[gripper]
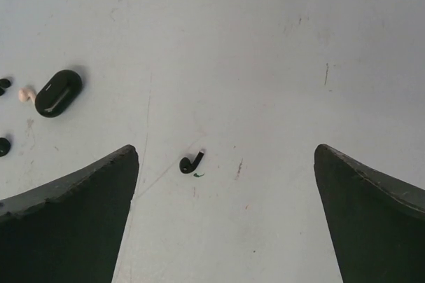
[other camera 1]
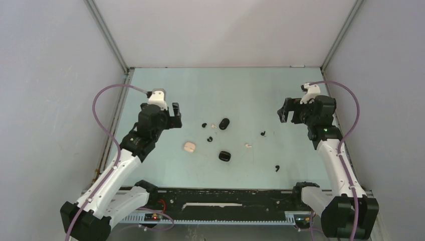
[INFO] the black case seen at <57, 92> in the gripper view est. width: 3.7 cm.
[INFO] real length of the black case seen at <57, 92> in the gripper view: 6.8 cm.
